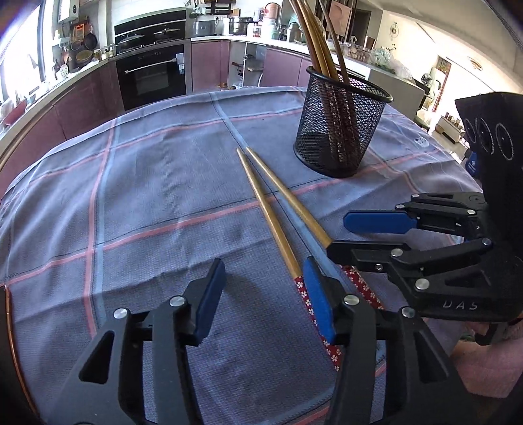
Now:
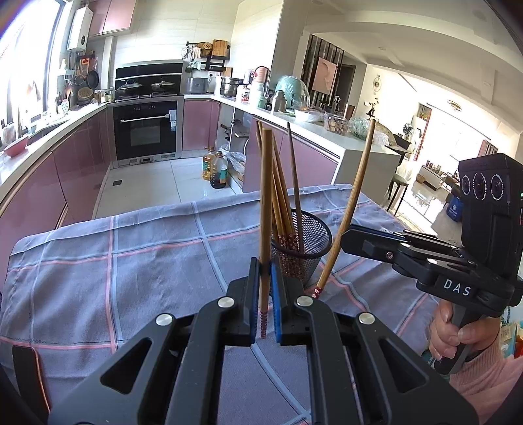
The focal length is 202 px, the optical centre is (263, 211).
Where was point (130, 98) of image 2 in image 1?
[132, 49]
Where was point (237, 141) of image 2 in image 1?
[250, 75]
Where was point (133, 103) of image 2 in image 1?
[136, 53]
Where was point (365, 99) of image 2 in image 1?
[382, 44]
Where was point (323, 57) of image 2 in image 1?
[336, 0]
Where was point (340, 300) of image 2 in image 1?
[399, 186]
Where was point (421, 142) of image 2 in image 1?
[440, 94]
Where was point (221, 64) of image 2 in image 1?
[228, 7]
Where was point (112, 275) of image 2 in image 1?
[106, 167]
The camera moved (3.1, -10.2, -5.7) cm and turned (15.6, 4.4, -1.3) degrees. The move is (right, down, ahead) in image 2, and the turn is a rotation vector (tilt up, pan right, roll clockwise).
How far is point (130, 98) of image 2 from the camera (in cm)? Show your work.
Same point in image 1: (132, 49)
Lens distortion: too large to triangulate
Estimated depth ≈ 156.7 cm
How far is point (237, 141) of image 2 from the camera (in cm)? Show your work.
Same point in image 1: (250, 75)
Lens distortion: too large to triangulate
Estimated depth ≈ 172.2 cm
